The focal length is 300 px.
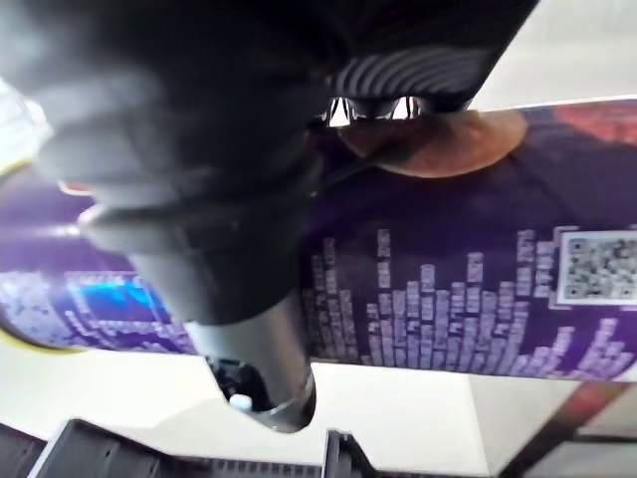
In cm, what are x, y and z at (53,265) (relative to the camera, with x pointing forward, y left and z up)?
(8.9, 7.7, -0.4)

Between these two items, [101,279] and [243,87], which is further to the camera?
[101,279]

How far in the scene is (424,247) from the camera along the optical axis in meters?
0.07

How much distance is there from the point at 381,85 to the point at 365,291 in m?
0.05

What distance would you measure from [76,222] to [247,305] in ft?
0.21

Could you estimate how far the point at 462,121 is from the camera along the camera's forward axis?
78 mm

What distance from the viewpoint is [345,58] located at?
5.2 cm

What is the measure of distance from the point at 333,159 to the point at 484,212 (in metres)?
0.04

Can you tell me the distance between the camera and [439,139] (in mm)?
76

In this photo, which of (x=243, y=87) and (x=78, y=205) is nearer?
(x=243, y=87)

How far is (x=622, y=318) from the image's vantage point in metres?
0.07

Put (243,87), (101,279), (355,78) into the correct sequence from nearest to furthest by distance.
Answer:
(243,87), (355,78), (101,279)

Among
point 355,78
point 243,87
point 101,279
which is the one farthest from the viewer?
point 101,279

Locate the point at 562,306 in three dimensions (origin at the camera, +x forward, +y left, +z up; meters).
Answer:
(0.070, -0.059, -0.013)

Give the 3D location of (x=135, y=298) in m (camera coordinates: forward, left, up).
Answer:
(0.088, 0.051, -0.014)

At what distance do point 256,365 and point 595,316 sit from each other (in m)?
0.08

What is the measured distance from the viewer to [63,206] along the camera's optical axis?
0.09 m

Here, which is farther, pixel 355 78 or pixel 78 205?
pixel 78 205

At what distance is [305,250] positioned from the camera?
77 millimetres

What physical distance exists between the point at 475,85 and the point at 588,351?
71 mm

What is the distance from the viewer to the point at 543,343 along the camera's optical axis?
0.07m

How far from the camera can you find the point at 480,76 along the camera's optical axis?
2.56 inches
